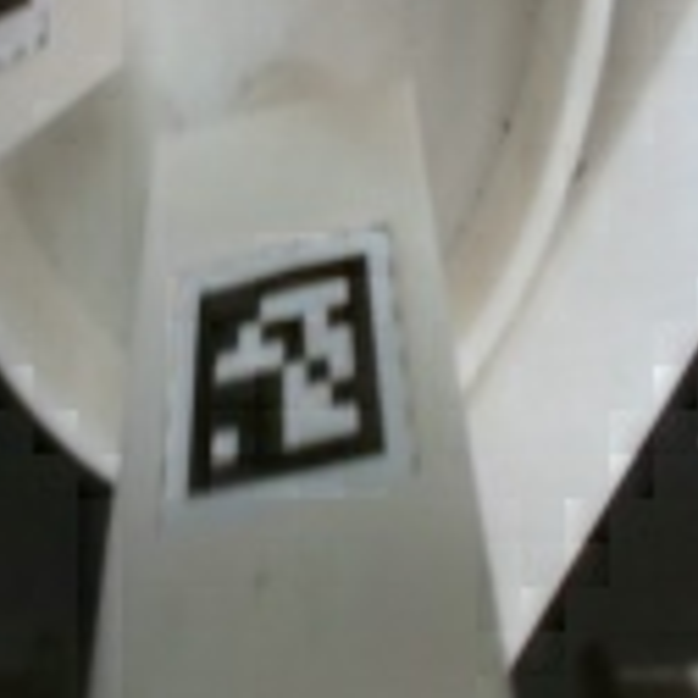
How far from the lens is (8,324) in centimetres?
12.9

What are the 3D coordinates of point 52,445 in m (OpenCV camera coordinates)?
(-0.056, 0.010, 0.162)

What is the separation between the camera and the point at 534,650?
17.2 centimetres

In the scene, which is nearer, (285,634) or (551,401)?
(285,634)

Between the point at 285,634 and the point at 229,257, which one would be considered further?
the point at 229,257

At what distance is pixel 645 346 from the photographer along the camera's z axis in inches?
5.09

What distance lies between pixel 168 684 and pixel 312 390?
0.03 metres

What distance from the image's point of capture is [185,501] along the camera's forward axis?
0.284 feet

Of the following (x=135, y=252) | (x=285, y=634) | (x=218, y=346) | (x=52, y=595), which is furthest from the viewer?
(x=52, y=595)

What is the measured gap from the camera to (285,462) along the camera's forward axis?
8.8 centimetres

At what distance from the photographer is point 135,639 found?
0.08 meters

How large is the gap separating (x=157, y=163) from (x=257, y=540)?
0.05 metres

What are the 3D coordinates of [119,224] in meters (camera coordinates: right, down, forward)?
(-0.039, -0.012, 0.146)

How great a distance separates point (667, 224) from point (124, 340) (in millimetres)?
86

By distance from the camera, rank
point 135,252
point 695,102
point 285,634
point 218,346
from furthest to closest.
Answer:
point 135,252 > point 695,102 > point 218,346 > point 285,634

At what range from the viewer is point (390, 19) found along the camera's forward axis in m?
0.14

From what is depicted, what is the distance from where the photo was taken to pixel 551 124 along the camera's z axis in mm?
126

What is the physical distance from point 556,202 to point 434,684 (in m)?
0.06

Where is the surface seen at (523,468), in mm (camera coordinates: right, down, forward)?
(26, 10, 133)

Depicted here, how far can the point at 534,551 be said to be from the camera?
0.445 feet

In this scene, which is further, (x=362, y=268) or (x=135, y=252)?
(x=135, y=252)

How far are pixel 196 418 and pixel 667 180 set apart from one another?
0.07m
